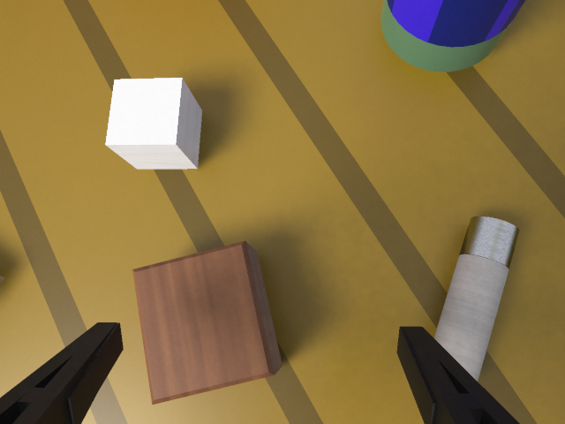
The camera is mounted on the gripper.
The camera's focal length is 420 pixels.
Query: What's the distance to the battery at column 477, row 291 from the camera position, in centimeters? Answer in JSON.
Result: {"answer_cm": 12.2}
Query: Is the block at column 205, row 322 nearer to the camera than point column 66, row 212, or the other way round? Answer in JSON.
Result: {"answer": "block at column 205, row 322"}
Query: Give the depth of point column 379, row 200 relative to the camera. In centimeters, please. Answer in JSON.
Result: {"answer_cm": 14.5}
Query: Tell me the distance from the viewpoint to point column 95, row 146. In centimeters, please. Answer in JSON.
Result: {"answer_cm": 16.1}
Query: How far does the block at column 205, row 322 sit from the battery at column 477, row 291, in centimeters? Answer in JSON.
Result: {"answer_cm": 7.8}
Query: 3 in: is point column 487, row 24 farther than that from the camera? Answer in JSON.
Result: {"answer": true}
